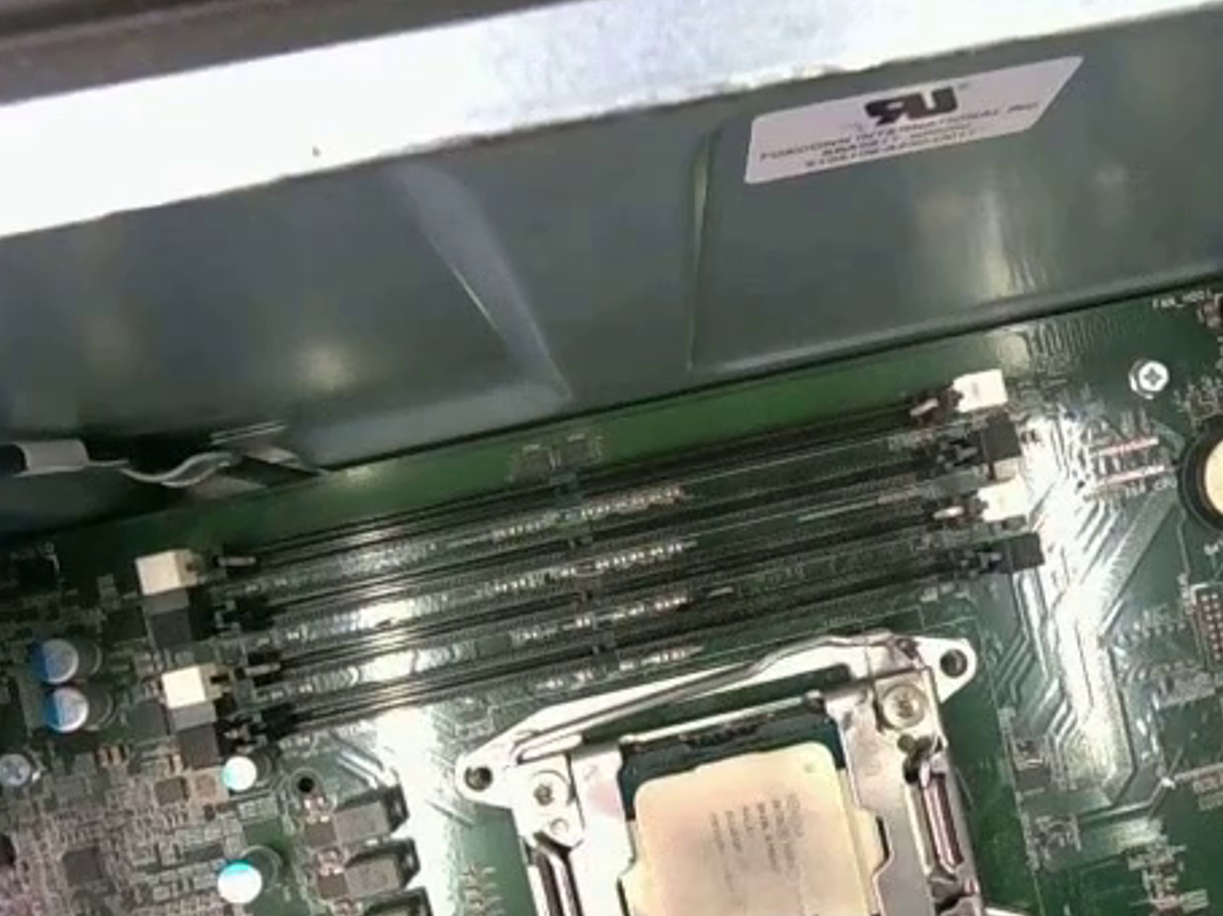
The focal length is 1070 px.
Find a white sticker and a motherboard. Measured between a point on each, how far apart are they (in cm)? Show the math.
White sticker: pixel (960, 109), depth ≈ 10.1 cm
Motherboard: pixel (343, 796), depth ≈ 20.5 cm
Gap in the image plane ≈ 13.3 cm
Depth gap = 20.5 − 10.1 = 10.4 cm
Distance = √(gap in the image plane² + depth gap²) = √(13.3² + 10.4²) = 16.9 cm
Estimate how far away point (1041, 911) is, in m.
0.216
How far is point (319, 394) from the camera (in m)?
0.163
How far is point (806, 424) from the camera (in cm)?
21.0
